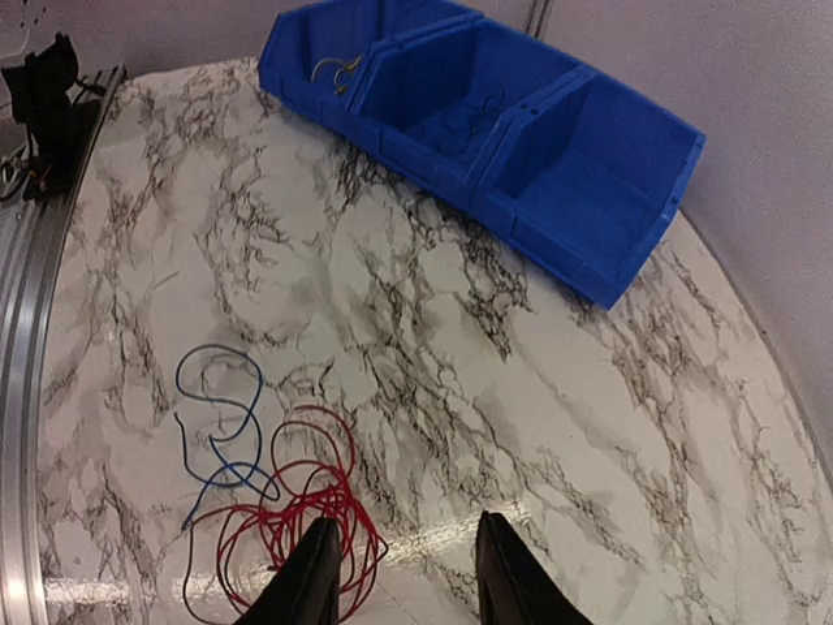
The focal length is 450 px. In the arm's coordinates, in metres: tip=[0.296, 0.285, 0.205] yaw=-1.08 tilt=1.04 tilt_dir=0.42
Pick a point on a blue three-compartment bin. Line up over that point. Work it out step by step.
Blue three-compartment bin: pixel (487, 149)
Spot straight below the gripper: (371, 559)
Gap right in the image ≈ 0.083 m
Gap up in the image ≈ 0.299 m
Image right, in the arm's axes = (cos(yaw), sin(yaw)) = (cos(-1.08), sin(-1.08)) = (0.471, -0.882)
Image up, in the arm's axes = (-sin(yaw), cos(yaw)) = (0.882, 0.471)
Move = gap right × image right + gap up × image up = 0.083 × (0.471, -0.882) + 0.299 × (0.882, 0.471) = (0.303, 0.068) m
Target = tip + move = (0.296, 0.285) + (0.303, 0.068) = (0.599, 0.353) m
Distance to move = √(0.303² + 0.068²) = 0.311 m
Lined up before moving (within 0.02 m)? 0.311 ≥ 0.02, so no
